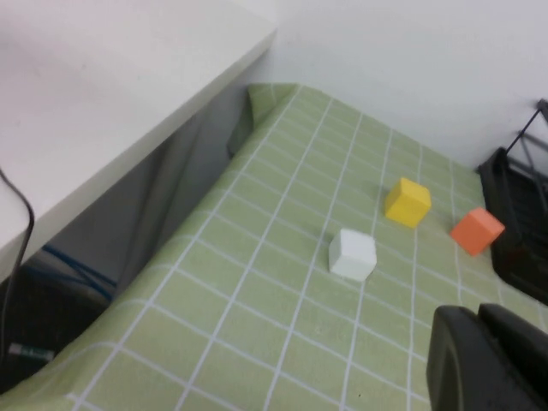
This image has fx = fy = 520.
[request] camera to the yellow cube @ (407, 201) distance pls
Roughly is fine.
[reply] 0.57 m
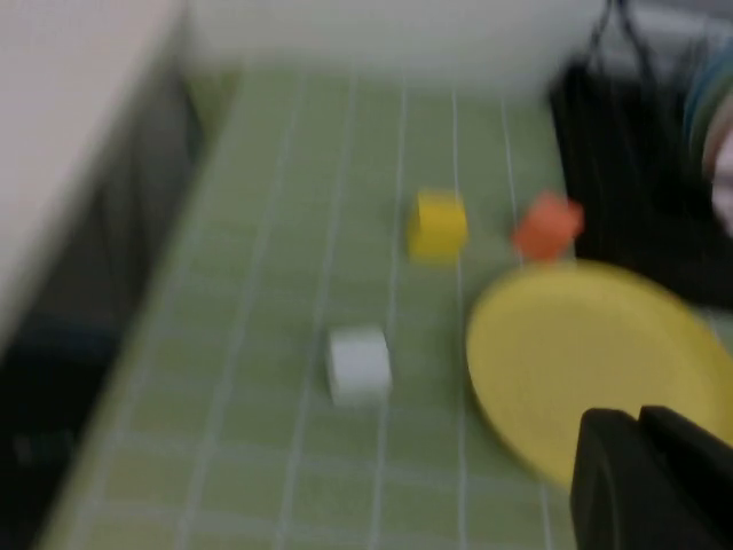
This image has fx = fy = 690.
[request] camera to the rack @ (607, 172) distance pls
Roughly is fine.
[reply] 0.64 m
